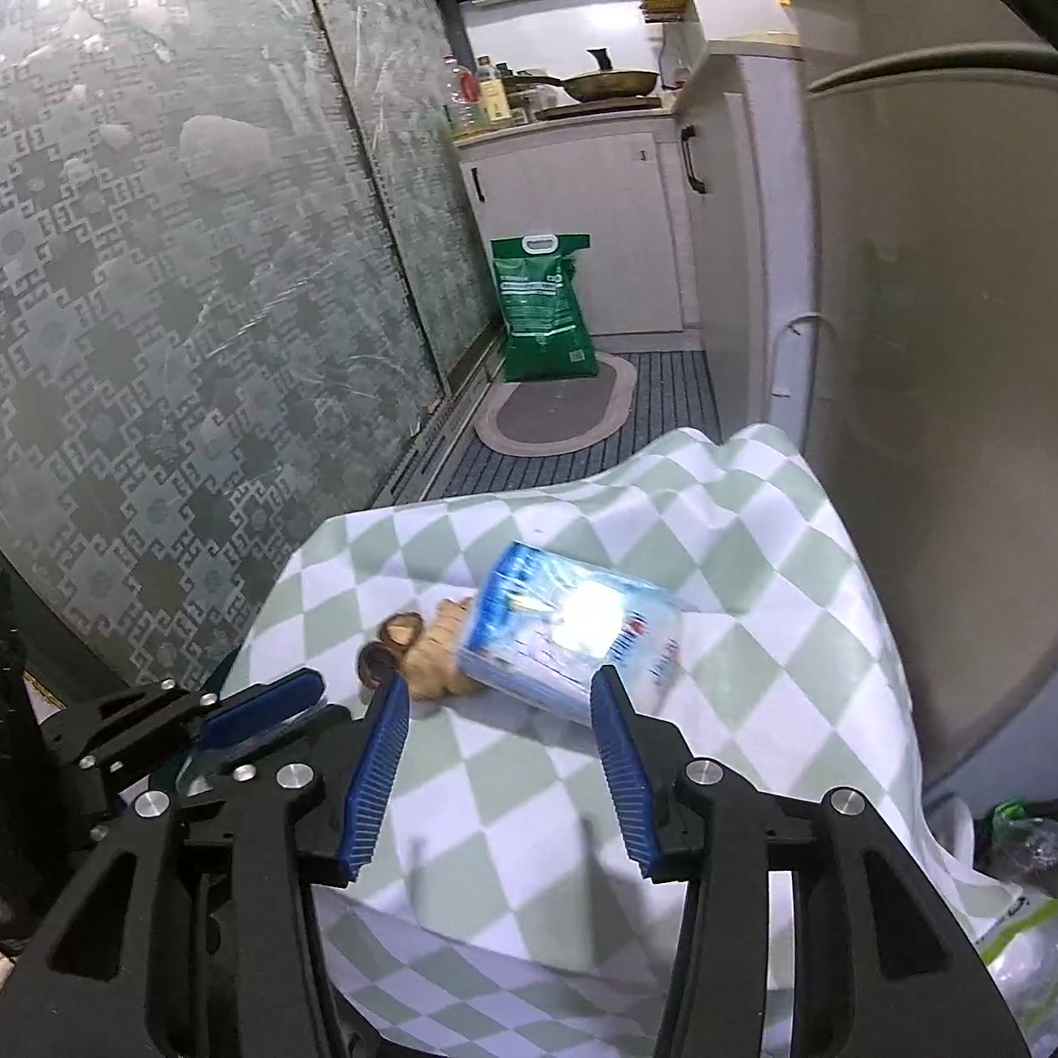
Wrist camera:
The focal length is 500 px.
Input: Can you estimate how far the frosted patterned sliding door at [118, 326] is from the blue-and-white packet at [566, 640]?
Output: 55 centimetres
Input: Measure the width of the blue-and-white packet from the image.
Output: 7 centimetres
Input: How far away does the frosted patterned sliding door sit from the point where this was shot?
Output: 38 centimetres
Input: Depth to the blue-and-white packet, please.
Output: 17 centimetres
